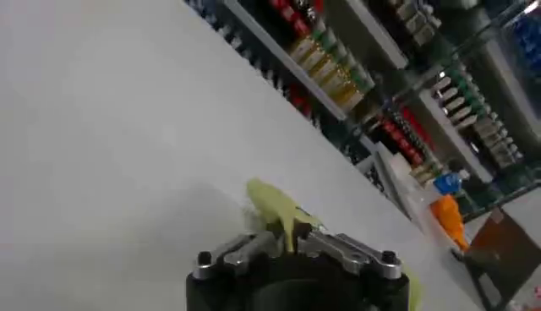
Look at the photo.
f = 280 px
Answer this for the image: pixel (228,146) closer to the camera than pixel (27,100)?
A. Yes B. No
B
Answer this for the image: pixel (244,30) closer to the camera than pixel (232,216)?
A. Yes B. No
B
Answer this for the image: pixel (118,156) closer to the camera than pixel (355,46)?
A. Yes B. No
A
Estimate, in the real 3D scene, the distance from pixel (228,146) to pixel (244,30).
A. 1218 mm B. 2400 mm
A
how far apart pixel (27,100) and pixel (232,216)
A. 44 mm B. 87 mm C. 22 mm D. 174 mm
D
